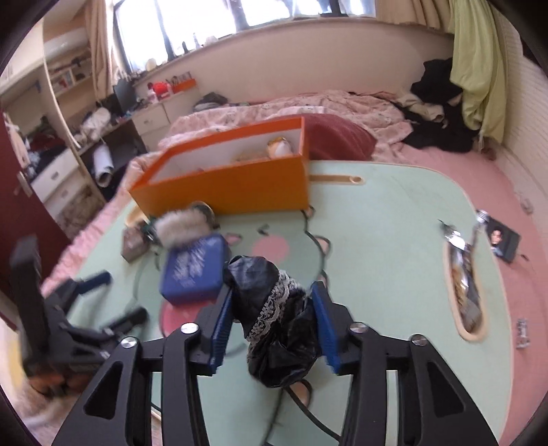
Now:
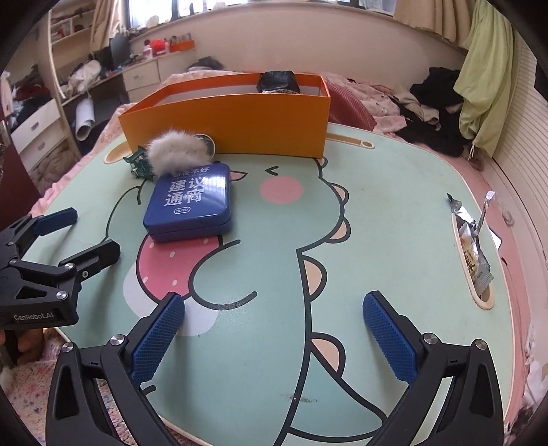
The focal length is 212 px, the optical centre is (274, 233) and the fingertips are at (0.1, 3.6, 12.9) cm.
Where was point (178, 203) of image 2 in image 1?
[184, 275]
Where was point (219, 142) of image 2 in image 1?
[216, 208]
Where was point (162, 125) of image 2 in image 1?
[166, 197]
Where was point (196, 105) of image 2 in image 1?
[190, 180]
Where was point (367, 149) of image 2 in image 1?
[356, 186]
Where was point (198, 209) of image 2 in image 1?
[200, 279]
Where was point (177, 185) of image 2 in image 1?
[182, 258]
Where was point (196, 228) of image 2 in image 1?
[200, 294]
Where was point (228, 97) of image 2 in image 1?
[214, 171]
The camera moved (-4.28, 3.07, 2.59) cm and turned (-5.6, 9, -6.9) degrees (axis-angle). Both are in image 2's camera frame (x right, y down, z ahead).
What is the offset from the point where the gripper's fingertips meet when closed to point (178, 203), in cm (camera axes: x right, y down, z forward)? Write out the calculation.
In image 1: (184, 275)
Lens distortion: too large to triangulate
Estimated depth ≈ 13.6 cm
Right of the camera ≈ -6.7 cm
Down from the camera ≈ -2.1 cm
Offset = (right, down, depth) - fingertips = (-6.7, -2.1, 13.6) - (0.1, 3.6, 12.9) = (-6.8, -5.7, 0.7) cm
Would the fingertips close on that exact spot? no
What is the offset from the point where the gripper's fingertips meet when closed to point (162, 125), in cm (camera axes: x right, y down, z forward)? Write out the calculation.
In image 1: (166, 197)
Lens distortion: too large to triangulate
Estimated depth ≈ 18.4 cm
Right of the camera ≈ -12.0 cm
Down from the camera ≈ -11.6 cm
Offset = (right, down, depth) - fingertips = (-12.0, -11.6, 18.4) - (0.1, 3.6, 12.9) = (-12.1, -15.2, 5.5) cm
Would the fingertips close on that exact spot? no
